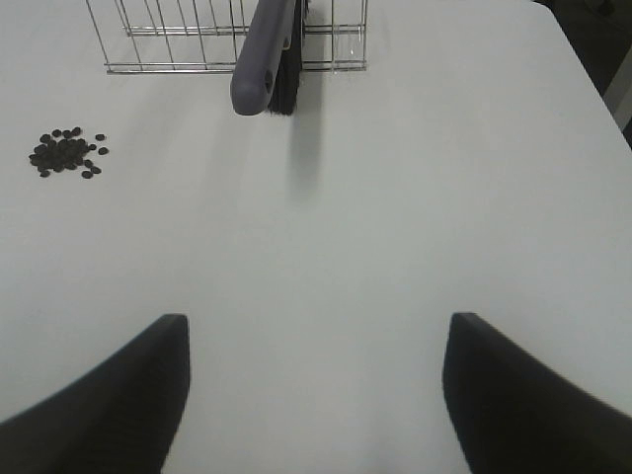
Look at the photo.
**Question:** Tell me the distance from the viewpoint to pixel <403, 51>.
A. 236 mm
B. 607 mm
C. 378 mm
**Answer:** B. 607 mm

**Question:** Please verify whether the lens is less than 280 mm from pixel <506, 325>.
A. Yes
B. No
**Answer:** B. No

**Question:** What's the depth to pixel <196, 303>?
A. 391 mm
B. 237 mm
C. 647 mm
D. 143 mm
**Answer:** A. 391 mm

